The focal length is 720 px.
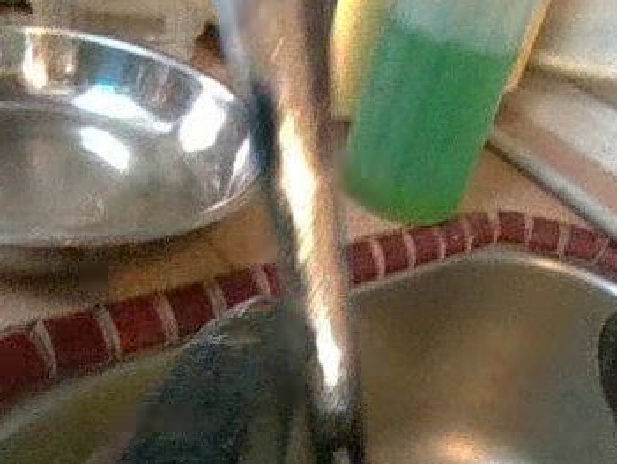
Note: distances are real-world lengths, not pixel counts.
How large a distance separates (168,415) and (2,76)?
0.898 ft

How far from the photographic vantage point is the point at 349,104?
0.332 metres

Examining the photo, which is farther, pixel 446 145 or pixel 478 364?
pixel 478 364

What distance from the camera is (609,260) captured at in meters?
0.338

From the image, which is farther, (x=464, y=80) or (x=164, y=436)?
(x=464, y=80)

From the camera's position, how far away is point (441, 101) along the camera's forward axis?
0.929 ft

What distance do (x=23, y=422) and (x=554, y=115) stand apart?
0.355m

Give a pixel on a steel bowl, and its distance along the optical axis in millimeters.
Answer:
[27,133], 301 millimeters

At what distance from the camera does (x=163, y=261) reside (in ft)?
0.823

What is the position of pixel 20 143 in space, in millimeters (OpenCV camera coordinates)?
(-113, -34, 298)

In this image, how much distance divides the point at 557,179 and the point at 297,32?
1.102 feet

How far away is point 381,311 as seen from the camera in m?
0.306

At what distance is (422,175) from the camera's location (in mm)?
304

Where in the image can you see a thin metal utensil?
(305, 219)

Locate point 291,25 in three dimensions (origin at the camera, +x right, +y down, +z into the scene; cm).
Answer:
(-0.1, -1.9, 6.9)

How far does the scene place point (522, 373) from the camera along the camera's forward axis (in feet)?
1.170

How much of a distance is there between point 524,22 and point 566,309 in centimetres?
14.3

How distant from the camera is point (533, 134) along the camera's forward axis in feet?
1.428

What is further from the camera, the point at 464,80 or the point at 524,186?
the point at 524,186
